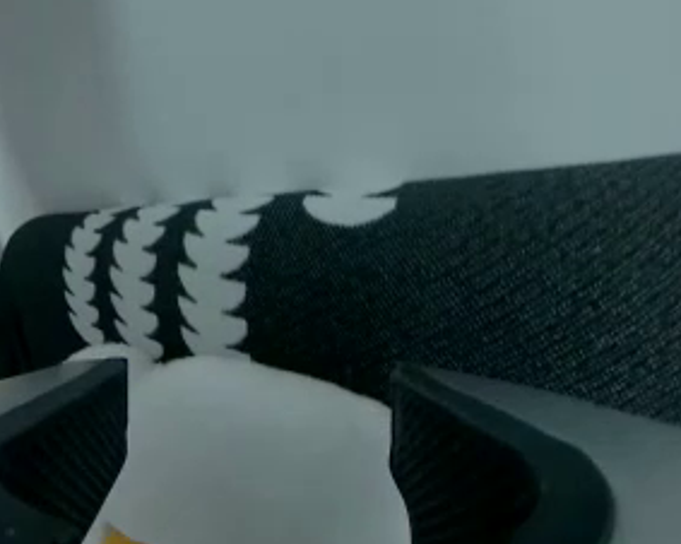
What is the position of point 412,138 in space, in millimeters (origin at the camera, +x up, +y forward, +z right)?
(63, 172, 37)

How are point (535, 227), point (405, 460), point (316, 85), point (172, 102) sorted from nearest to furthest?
point (405, 460)
point (535, 227)
point (316, 85)
point (172, 102)

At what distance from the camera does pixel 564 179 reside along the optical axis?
0.148m

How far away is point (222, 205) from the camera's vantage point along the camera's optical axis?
20.0 cm

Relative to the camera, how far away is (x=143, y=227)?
212 millimetres

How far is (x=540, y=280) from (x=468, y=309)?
0.099 feet

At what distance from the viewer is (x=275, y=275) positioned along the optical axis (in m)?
0.176

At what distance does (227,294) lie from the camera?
184mm

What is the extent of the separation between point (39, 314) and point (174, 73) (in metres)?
0.260

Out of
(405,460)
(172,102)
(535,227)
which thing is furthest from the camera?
(172,102)

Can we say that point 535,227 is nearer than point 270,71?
Yes

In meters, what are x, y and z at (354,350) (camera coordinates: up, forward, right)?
(-0.035, 0.170, 0.007)

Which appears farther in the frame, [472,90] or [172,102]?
[172,102]

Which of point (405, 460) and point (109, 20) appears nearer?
point (405, 460)

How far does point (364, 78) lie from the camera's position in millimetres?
159

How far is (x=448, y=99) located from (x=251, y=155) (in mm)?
114

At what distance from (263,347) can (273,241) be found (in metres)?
0.054

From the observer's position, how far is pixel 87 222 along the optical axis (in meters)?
0.239

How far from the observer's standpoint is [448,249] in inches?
6.08

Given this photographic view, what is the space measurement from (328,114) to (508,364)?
0.140 m

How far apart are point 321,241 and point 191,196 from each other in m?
0.124

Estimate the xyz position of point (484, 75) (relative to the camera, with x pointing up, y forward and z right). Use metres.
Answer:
(0.082, 0.145, 0.067)

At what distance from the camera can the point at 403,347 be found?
162mm
